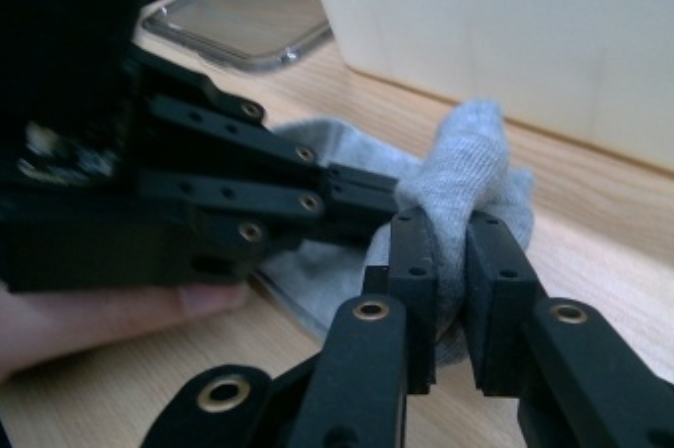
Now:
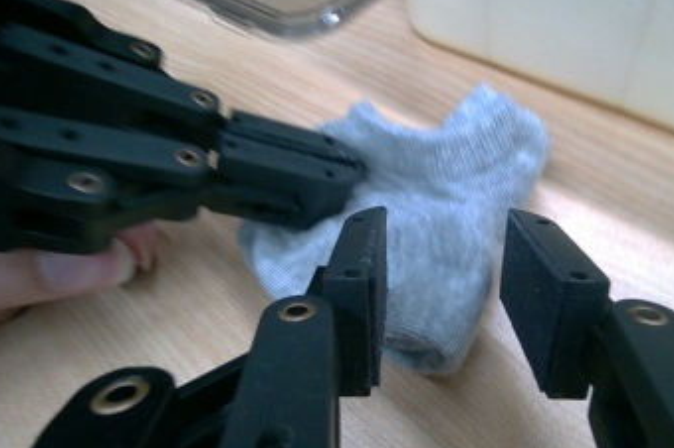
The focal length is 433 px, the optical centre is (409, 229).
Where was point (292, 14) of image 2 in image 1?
[258, 56]
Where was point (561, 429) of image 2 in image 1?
hidden
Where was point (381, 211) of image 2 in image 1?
moved
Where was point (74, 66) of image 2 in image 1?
moved
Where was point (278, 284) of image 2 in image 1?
hidden
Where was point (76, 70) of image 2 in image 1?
moved
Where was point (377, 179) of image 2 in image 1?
hidden
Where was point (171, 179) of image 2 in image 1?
moved
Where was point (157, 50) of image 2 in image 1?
moved
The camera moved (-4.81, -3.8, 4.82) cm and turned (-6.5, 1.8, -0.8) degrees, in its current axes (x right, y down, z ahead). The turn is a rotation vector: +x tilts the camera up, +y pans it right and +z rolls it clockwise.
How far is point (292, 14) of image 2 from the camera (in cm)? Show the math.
In image 1: (258, 56)
Lens distortion: small
With the camera's turn undone = (258, 56) rotated by (6.5, -1.8, 0.8) degrees = (237, -9)
Shift in x = 237 - 292 = -55 px
Pixels from centre = 237 - 409 = -172 px
Depth = (focal length * move right - pixels from centre * move ahead) / shift = (433 * (-4.81) - (-172) * 4.82) / (-55) = (-2082.73 - (-829.04)) / (-55) = -1253.69 / (-55) = 22.8 cm
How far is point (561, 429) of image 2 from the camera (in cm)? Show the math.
In image 1: hidden, so can't triangulate
Depth by eye: about 10.8 cm
